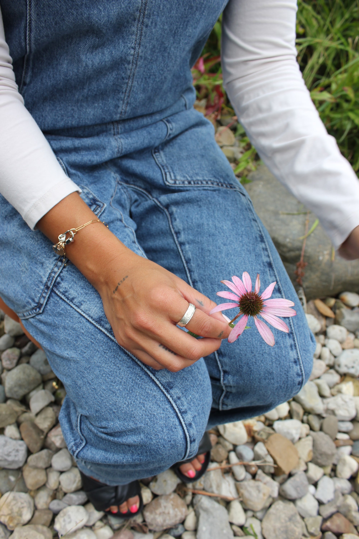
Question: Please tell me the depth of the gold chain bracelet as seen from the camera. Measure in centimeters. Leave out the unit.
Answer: 49.2

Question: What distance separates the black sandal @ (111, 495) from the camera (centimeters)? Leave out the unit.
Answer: 61.5

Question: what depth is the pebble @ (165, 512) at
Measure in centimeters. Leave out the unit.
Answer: 63.5

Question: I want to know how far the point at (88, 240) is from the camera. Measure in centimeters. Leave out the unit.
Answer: 49.7

